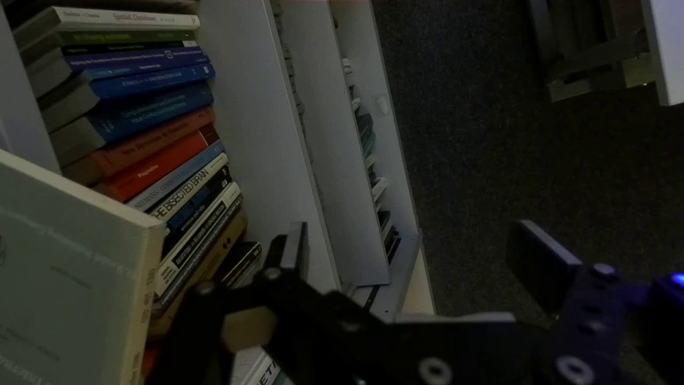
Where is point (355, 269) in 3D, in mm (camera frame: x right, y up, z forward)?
(51, -206, 969)

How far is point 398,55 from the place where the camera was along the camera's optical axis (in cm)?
128.4

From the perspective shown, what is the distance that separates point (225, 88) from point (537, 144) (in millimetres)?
1045

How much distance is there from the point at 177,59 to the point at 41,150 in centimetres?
35.4

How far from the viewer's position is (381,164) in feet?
4.225

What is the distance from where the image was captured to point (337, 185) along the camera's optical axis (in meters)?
0.935

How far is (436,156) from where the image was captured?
132.0 cm

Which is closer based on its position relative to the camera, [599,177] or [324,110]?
[324,110]

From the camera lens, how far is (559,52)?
1078mm

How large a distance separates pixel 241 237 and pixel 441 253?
945 millimetres

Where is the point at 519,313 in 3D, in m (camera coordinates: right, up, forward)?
(0.674, -0.446, 1.346)

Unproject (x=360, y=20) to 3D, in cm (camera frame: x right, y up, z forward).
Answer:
(7.9, 56.9, 121.1)

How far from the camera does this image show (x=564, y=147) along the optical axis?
118.8cm

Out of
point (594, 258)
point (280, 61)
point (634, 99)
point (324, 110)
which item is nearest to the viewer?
point (280, 61)

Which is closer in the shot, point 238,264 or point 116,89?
point 116,89

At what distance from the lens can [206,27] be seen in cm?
58.5

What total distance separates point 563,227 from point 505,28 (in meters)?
0.686

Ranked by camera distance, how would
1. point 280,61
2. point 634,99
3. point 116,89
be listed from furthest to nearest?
point 634,99 → point 280,61 → point 116,89

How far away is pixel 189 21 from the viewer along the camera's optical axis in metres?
0.566

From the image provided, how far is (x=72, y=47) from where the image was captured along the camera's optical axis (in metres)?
0.396

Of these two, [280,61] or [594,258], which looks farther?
[594,258]

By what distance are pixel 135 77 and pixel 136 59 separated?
34 mm

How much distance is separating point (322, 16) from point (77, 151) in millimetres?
633
